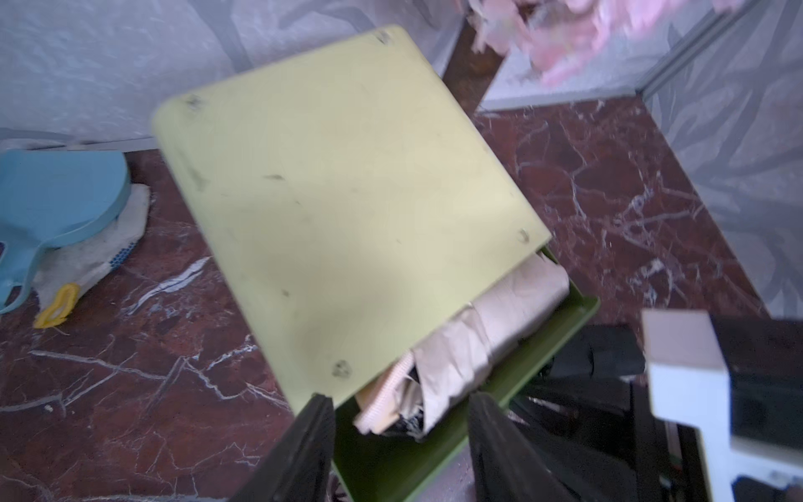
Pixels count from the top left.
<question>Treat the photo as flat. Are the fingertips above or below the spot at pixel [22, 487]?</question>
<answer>above</answer>
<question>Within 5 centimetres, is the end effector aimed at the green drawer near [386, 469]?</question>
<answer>no</answer>
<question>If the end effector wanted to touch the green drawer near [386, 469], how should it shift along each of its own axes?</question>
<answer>0.8 centimetres left, 9.5 centimetres down, 3.1 centimetres forward</answer>
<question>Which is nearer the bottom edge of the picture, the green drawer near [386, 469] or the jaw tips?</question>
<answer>the green drawer near [386, 469]</answer>
